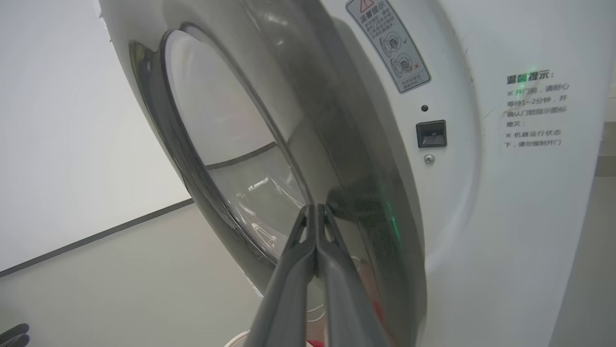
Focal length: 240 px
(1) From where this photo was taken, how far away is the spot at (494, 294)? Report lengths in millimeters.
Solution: I'd say 188 millimeters.
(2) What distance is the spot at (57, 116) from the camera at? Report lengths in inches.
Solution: About 37.5 inches.
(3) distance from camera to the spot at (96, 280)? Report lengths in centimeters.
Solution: 92.0 centimeters.
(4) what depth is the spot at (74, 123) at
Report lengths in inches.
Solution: Somewhere near 40.0 inches.
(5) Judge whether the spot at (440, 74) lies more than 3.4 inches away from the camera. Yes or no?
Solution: yes
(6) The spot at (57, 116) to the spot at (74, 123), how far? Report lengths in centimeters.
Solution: I'd say 6.7 centimeters.
